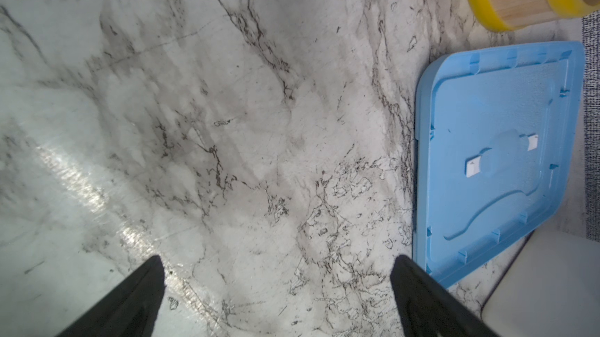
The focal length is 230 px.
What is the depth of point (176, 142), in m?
0.145
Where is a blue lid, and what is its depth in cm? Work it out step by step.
Pixel: (497, 106)
Endpoints: (496, 254), (501, 47)
Size in the image = sqrt((501 - 496)^2 + (254 - 47)^2) = 207 px
Real size: about 25.1 cm
Depth = focal length * real size / size in the image = 230 * 25.1 / 207 = 27.9 cm
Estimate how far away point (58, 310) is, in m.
0.133
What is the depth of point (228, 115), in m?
0.156
